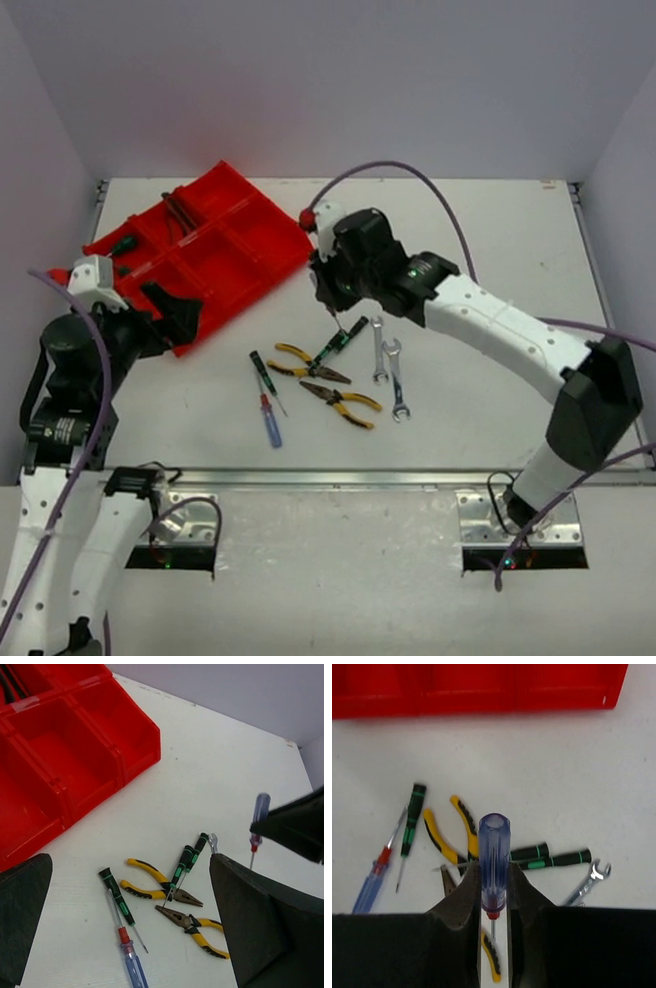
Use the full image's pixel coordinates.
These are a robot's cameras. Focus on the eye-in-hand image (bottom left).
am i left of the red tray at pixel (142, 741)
yes

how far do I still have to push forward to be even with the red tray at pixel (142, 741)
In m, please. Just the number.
0.383

